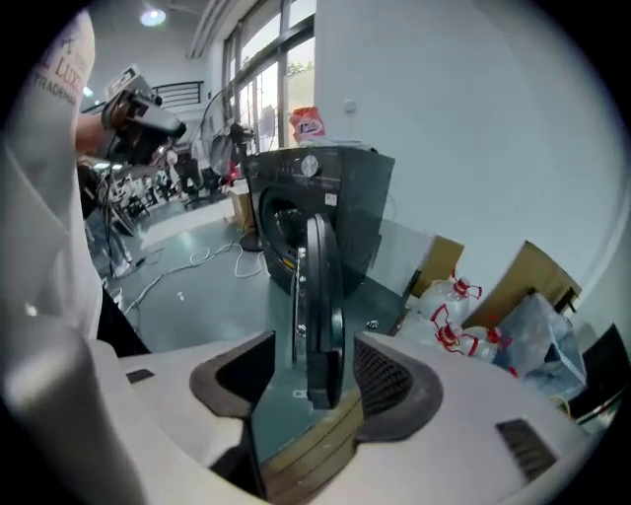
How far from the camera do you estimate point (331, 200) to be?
1.417ft

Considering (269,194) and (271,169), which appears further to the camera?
(269,194)

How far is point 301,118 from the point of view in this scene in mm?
593

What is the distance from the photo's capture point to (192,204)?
2585mm

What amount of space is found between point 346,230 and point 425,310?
0.592 metres

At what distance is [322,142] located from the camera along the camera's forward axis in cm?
44.1

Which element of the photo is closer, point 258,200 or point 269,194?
point 269,194

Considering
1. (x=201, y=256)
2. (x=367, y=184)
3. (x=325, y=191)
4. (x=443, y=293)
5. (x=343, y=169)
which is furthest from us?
(x=201, y=256)

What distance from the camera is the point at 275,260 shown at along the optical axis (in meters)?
0.890

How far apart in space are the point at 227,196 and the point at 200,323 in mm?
3149

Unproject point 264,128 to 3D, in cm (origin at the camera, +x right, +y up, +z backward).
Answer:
(-82.9, 206.9, -191.0)

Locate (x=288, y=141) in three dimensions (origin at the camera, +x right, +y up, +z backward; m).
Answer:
(-0.380, 1.587, -1.745)

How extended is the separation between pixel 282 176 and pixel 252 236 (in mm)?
1182

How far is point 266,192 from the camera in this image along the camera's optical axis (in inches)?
25.48

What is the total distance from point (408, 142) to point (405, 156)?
90 millimetres

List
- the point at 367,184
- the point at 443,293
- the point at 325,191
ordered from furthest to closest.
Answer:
the point at 443,293 → the point at 367,184 → the point at 325,191

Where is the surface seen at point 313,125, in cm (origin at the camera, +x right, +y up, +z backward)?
(-1.5, 67.4, -62.4)

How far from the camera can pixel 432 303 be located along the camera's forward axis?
605 mm

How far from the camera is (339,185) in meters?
0.396

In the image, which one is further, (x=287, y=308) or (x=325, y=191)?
(x=287, y=308)

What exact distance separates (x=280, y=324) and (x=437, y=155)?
1.350 m

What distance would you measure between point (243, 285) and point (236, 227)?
1.077m

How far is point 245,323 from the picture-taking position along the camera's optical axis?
80.0 centimetres
